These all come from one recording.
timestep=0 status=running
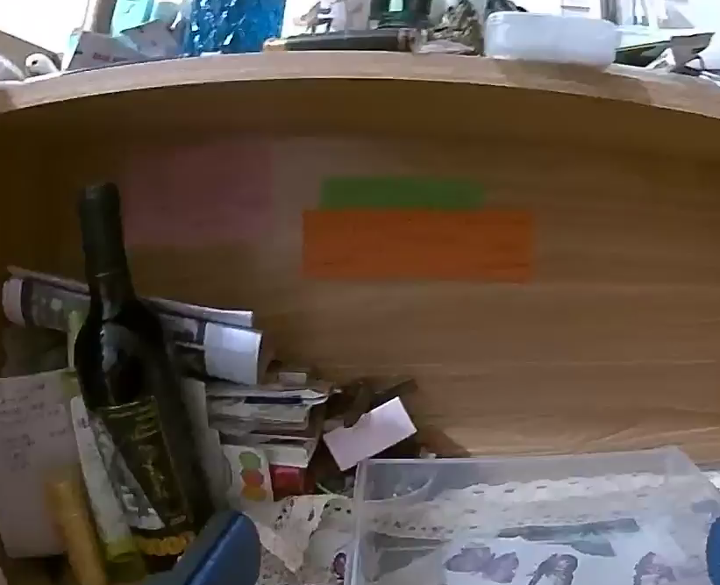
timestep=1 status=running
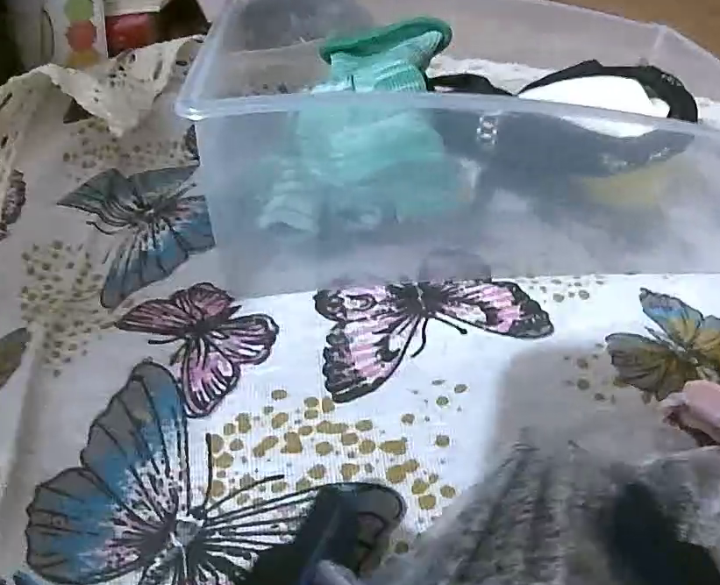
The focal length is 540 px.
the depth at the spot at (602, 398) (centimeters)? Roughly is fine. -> 15 cm.
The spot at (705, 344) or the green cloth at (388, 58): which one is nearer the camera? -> The spot at (705, 344).
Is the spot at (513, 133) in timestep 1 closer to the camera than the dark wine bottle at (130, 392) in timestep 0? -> Yes.
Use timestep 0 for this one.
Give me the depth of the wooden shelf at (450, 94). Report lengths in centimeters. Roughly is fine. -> 28 cm.
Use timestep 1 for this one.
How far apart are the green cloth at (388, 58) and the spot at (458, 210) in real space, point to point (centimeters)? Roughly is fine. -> 8 cm.
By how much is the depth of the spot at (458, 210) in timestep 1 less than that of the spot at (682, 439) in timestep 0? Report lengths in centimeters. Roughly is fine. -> 33 cm.
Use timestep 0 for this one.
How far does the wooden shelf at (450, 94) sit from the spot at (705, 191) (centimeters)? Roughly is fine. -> 34 cm.
